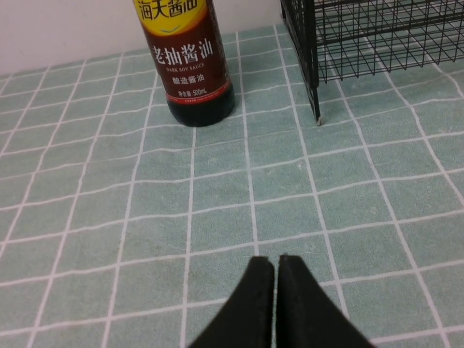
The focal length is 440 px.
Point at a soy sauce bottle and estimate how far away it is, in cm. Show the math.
Position in the image: (194, 72)
Edges: (155, 66), (223, 50)
Span in pixels = √((223 − 155)² + (66 − 50)²) = 70 px
True span ≈ 5.8 cm
Distance = focal length × true span / span in pixels = 440 × 5.8 / 70 = 36.5 cm
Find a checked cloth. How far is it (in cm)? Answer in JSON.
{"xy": [389, 218], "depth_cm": 29.9}
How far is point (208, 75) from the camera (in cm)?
36.7
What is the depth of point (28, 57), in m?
0.537
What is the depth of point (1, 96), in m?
0.495
